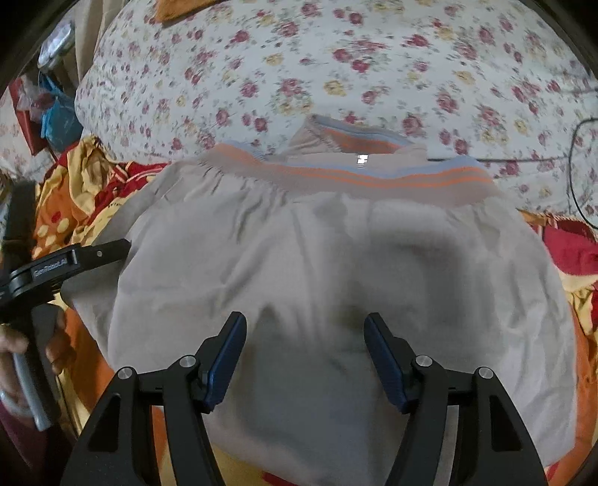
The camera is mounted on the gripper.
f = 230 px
Depth estimate for the beige garment located at (336, 261), please.
~14.6 cm

So how far away from us is the floral quilt located at (336, 75) in this picture?
~21.6 cm

What's the z-distance of the spot at pixel (366, 365) from the camera?
~10.8 cm

From the camera's point of view, is the spot at pixel (239, 422) or the spot at pixel (463, 271) farther away?
the spot at pixel (463, 271)

How far away does the spot at pixel (198, 234) sit from the point where this was shot?
~16.5 cm

Looking at this photo, would you say the spot at pixel (225, 337) is nearer to the camera than the spot at pixel (202, 337)? Answer yes or no.
yes

Estimate how far the beige garment located at (336, 261) lies from the floral quilt located at (336, 75) in the physical scene.
~23.6 cm

